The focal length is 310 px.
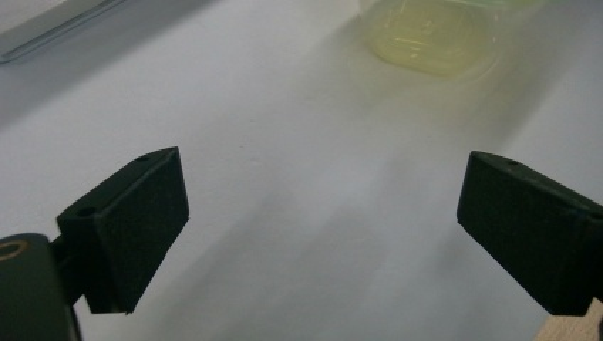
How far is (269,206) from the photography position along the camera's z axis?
0.431ft

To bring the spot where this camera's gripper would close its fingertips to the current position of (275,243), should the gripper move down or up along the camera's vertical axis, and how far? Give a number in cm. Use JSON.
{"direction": "down", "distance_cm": 3.4}

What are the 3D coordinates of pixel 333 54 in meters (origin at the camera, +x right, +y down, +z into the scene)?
(0.018, -0.064, 0.170)

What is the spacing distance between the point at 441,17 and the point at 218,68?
134mm

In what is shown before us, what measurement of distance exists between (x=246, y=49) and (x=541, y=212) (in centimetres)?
15.5

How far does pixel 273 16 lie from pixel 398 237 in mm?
145

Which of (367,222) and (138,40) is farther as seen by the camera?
(138,40)

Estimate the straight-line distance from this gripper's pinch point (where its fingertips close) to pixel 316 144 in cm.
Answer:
3.8

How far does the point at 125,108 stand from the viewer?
15.5 centimetres

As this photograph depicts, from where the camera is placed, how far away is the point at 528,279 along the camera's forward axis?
0.07 meters

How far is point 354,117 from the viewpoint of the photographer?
15.1 cm

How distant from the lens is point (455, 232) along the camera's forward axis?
125 millimetres

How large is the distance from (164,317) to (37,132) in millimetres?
113

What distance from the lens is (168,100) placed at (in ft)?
0.52

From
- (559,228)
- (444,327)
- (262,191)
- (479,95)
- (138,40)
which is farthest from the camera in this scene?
(138,40)

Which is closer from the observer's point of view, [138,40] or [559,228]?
[559,228]

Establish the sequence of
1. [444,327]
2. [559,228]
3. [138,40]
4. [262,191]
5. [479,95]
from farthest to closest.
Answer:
[138,40] > [479,95] > [262,191] > [444,327] > [559,228]

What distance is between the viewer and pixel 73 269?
60 mm

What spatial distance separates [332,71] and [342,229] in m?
0.09

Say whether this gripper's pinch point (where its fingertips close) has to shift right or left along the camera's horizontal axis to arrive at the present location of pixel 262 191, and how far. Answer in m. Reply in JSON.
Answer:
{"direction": "left", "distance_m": 0.022}

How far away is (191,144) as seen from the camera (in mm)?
145

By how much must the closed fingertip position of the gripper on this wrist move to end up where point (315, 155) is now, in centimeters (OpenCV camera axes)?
(0.1, -0.2, 3.4)

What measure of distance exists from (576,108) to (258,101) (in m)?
0.16

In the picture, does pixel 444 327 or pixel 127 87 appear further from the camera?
pixel 127 87

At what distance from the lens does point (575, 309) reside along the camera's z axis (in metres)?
0.07

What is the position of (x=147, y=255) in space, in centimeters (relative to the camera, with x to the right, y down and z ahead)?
(-3.7, 2.0, 7.4)

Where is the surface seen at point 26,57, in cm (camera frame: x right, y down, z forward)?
(-15.4, -6.4, 17.2)
